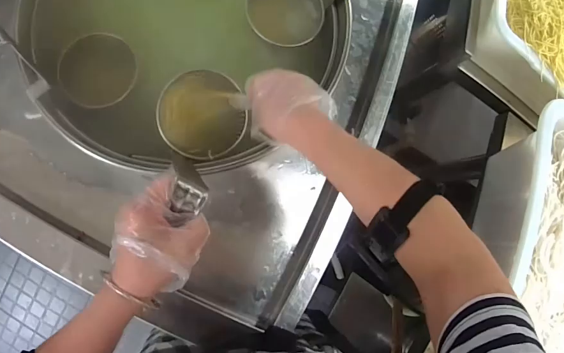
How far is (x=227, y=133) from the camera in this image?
1.911ft

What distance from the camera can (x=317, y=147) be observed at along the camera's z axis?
1.251 ft

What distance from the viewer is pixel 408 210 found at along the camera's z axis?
12.71 inches

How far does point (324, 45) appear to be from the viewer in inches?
23.36

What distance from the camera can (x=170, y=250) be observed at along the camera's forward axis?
30.5 centimetres

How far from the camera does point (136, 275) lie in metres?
0.30

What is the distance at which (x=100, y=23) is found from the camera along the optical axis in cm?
55.7

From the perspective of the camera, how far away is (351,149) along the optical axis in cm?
36.4

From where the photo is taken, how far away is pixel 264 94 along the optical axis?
0.42 meters
